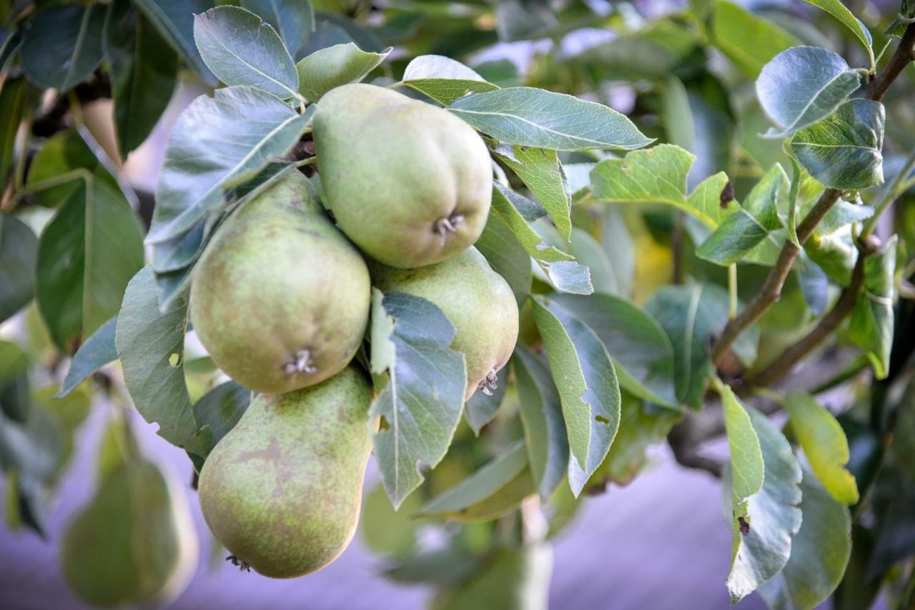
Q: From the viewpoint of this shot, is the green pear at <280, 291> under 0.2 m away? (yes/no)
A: No
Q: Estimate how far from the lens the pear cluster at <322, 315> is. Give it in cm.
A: 50.6
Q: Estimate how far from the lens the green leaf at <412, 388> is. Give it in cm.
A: 53.1
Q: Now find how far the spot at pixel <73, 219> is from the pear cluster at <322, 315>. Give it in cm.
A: 34.0
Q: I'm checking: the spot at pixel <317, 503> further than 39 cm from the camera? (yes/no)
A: Yes
